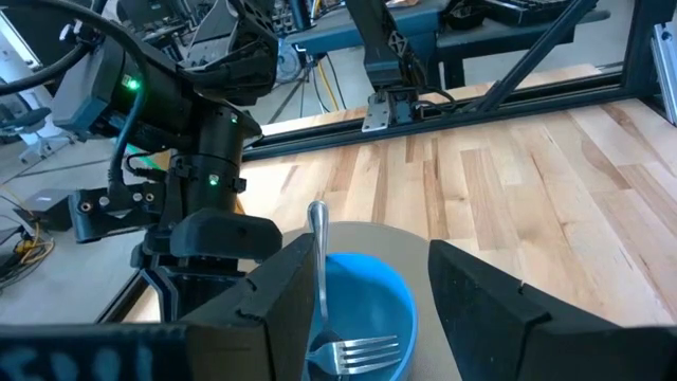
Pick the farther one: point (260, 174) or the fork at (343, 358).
It would be point (260, 174).

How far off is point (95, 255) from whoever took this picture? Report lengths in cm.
Close to 222.7 cm.

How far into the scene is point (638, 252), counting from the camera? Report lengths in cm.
Estimated at 32.3 cm.

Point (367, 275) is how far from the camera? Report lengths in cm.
The camera is 32.4 cm from point (367, 275).

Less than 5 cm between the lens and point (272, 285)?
no

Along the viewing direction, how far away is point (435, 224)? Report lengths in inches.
16.8 in from the camera.

